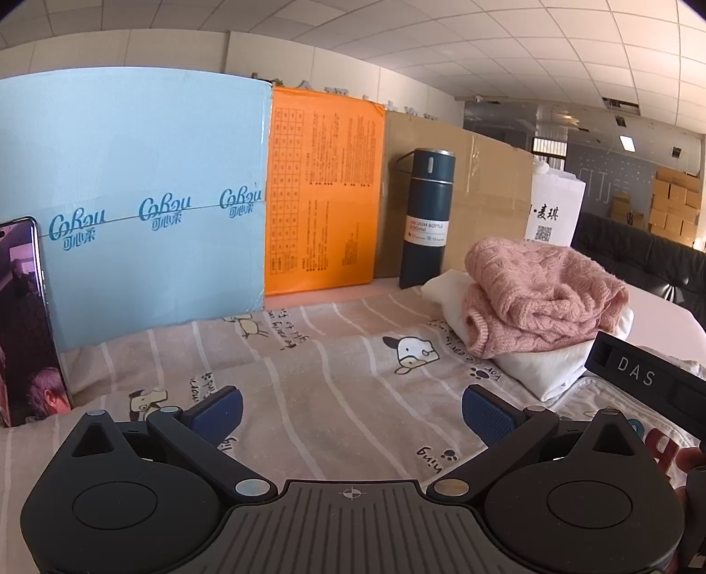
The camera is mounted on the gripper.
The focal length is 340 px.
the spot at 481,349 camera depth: 292 mm
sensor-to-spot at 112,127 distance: 207 mm
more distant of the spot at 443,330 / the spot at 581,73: the spot at 581,73
